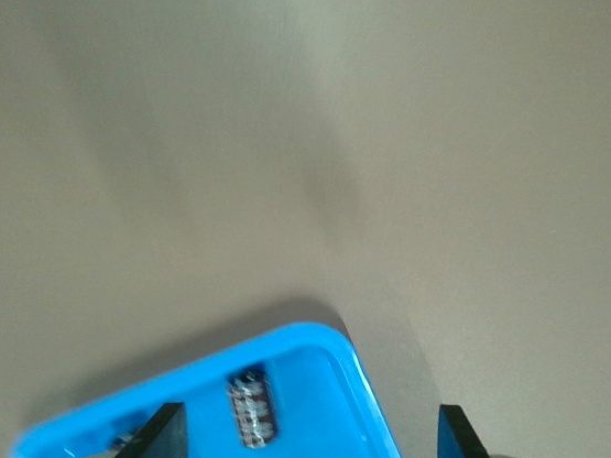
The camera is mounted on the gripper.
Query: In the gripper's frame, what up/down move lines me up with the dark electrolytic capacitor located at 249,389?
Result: It's 2.9 centimeters down.
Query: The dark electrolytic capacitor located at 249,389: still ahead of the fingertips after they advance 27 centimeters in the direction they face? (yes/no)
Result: No
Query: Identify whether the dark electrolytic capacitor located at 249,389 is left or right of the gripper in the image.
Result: The dark electrolytic capacitor located at 249,389? left.
